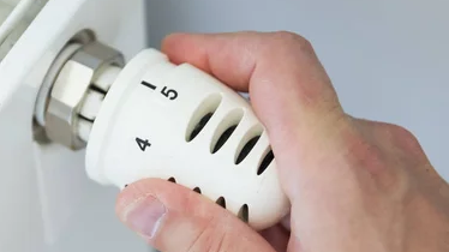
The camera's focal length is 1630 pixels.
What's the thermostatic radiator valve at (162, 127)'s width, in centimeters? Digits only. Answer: 4.0
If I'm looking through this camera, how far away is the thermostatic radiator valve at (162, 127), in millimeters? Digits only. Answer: 464
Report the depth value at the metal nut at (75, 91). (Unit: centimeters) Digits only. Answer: 47.5
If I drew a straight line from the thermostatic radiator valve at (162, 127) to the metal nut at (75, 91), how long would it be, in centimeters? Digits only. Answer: 3.0
